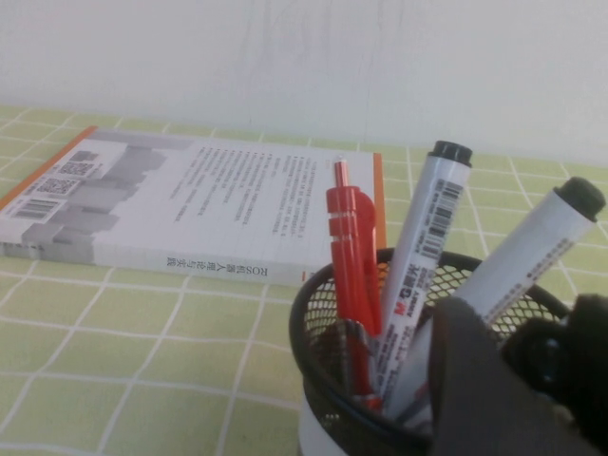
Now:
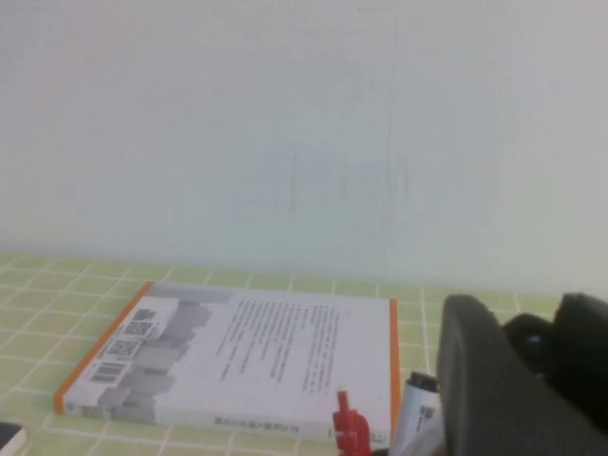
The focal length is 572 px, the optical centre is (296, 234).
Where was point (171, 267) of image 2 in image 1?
[120, 118]
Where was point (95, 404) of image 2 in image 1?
[19, 240]
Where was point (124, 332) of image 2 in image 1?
[60, 171]
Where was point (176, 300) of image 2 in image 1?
[124, 145]
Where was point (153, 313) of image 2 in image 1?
[95, 156]
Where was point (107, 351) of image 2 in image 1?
[37, 189]
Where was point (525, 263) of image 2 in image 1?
[526, 121]
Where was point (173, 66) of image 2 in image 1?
out of view
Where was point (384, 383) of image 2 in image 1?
hidden
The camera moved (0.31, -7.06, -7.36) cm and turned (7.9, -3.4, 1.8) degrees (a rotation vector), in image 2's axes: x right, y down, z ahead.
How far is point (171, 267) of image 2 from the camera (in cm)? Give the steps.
In image 1: (120, 118)
Lens distortion: small
Corrected for the turn = (120, 118) rotated by (-7.9, 3.4, -1.8) degrees = (157, 204)
Parallax in y = 204 - 267 = -63 px
Pixels from centre = 204 - 234 = -30 px
Depth = (focal length · move down - pixels from centre · move ahead) / parallax = (572 · (-7.06) - (-30) · (-7.36)) / (-63) = (-4038.32 - 220.8) / (-63) = -4259.12 / (-63) = 67.6 cm
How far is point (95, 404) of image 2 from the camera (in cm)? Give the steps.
In image 1: (19, 240)
Lens distortion: small
Corrected for the turn = (19, 240) rotated by (-7.9, 3.4, -1.8) degrees = (58, 326)
Parallax in y = 326 - 404 = -78 px
Pixels from centre = 326 - 234 = 92 px
Depth = (focal length · move down - pixels from centre · move ahead) / parallax = (572 · (-7.06) - 92 · (-7.36)) / (-78) = (-4038.32 - (-677.12)) / (-78) = -3361.2 / (-78) = 43.1 cm
